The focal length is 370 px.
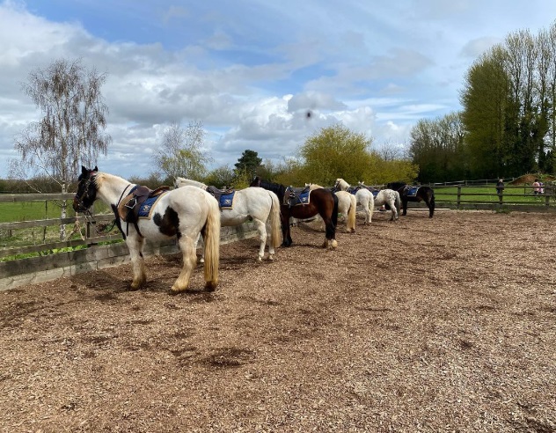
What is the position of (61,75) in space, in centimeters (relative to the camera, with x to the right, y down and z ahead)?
(-888, -578, 1524)

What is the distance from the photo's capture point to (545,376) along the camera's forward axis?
10.2 feet

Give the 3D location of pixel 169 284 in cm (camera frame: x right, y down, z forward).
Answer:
(-179, 112, 613)

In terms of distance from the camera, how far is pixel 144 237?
5832 millimetres

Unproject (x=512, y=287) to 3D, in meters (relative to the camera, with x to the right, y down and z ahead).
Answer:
(3.68, 1.11, 5.84)

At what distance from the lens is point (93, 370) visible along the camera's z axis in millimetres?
3291

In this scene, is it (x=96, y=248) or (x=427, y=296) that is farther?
(x=96, y=248)

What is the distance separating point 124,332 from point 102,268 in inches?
129

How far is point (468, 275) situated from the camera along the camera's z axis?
6.68 metres

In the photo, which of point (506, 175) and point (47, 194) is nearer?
point (47, 194)

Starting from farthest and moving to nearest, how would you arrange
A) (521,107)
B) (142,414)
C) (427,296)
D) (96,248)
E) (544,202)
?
(521,107) → (544,202) → (96,248) → (427,296) → (142,414)

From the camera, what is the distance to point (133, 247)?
588cm

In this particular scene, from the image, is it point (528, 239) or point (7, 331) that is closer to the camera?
point (7, 331)

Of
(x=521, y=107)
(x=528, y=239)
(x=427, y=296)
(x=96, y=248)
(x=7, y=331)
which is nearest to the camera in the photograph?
(x=7, y=331)

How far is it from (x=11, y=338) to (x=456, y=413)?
4299mm

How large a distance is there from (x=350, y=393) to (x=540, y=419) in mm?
1283

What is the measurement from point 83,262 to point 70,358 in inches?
140

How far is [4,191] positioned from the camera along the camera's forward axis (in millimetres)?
16719

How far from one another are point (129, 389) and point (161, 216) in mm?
2971

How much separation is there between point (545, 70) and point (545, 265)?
114ft

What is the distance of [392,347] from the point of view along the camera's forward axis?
3730mm

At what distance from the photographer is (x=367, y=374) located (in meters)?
3.19

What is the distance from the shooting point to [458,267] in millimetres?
7328
